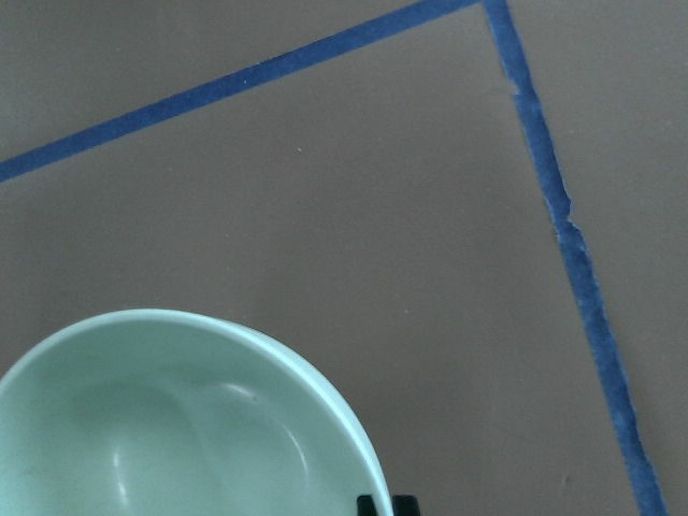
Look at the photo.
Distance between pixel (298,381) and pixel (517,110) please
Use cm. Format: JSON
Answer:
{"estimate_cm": 14.2}
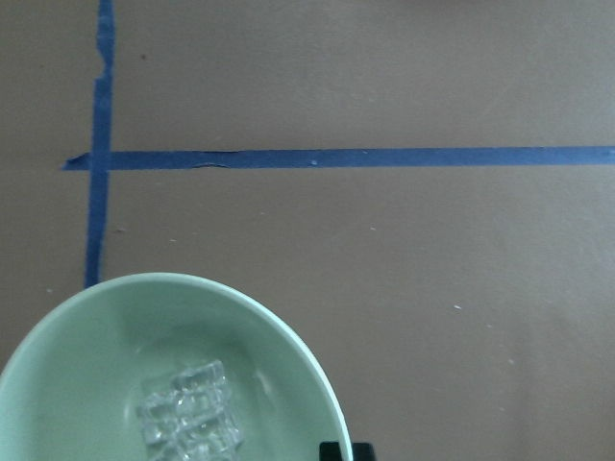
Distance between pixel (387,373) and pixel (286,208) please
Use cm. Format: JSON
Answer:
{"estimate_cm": 10.0}
